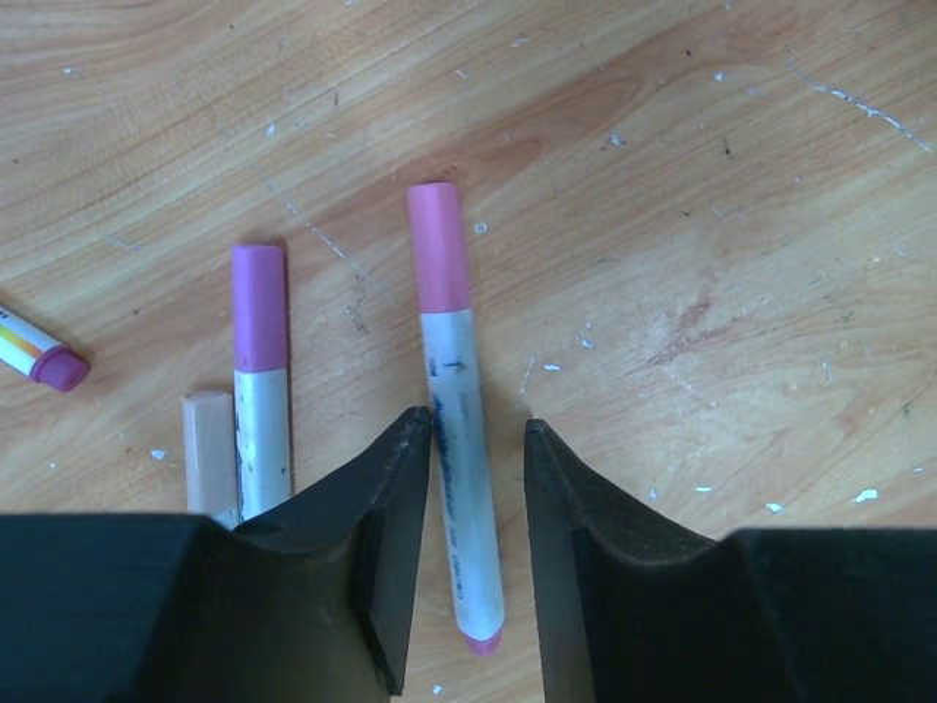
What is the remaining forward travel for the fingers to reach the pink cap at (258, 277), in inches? Still 0.7 inches.
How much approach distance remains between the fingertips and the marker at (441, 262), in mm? About 24 millimetres along the axis.
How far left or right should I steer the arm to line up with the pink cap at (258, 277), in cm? 5.2 centimetres left, roughly.
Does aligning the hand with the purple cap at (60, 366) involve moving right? no
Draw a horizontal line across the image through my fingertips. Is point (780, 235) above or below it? Point (780, 235) appears above the fingertips in the image.
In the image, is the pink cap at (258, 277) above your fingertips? Yes.
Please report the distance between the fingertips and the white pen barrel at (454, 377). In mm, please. About 17 millimetres from the white pen barrel at (454, 377).
